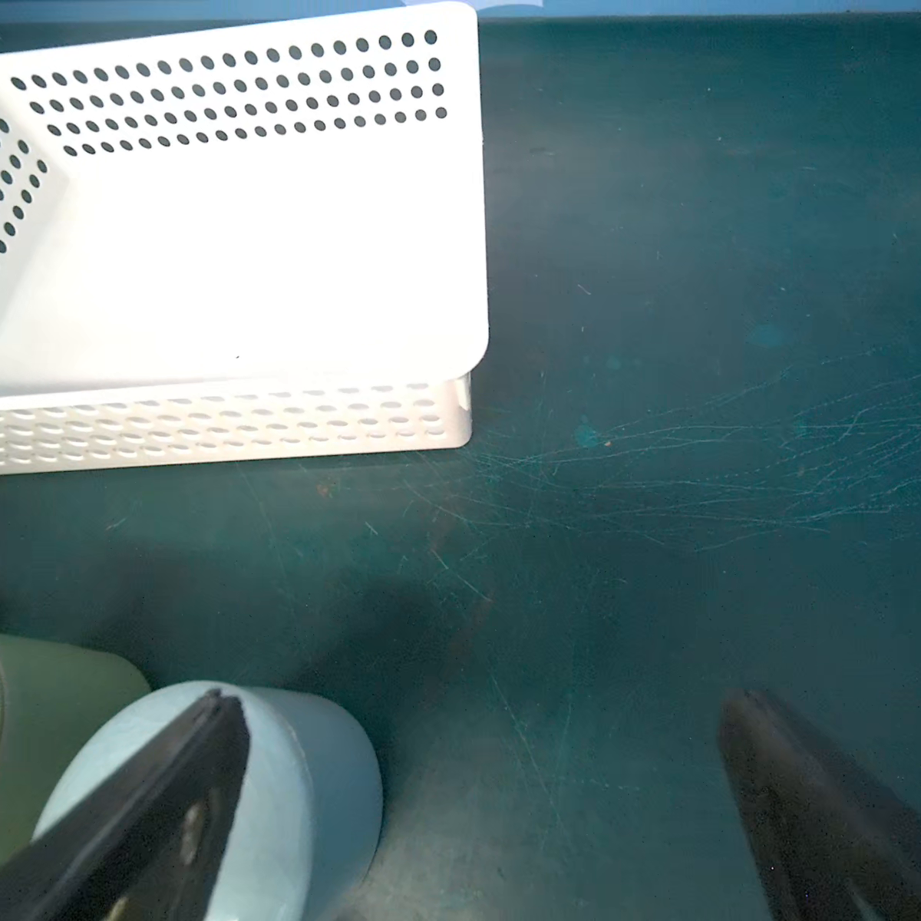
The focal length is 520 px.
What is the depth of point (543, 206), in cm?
36.0
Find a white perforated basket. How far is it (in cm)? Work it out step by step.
Pixel: (199, 276)
Opposite edges: (95, 45), (120, 465)
Apparent span = √((120 − 95)² + (465 − 45)²) = 421 px
Physical span ≈ 26.5 cm
Distance from the camera = focal length × physical span / apparent span = 520 × 26.5 / 421 = 32.7 cm
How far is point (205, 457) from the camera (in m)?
0.283
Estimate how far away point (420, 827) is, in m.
0.214
